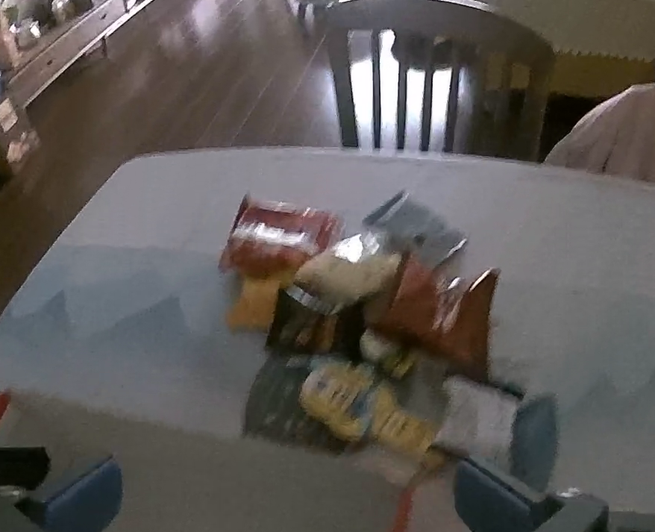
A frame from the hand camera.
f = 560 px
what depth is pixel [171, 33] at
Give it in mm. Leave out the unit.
3066
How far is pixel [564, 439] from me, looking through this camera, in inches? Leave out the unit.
14.8
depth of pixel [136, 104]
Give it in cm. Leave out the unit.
245.0
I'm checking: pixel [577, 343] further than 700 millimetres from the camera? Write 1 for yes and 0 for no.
0
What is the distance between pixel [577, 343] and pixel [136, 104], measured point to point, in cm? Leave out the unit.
244.3
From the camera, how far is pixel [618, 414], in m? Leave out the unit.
0.383
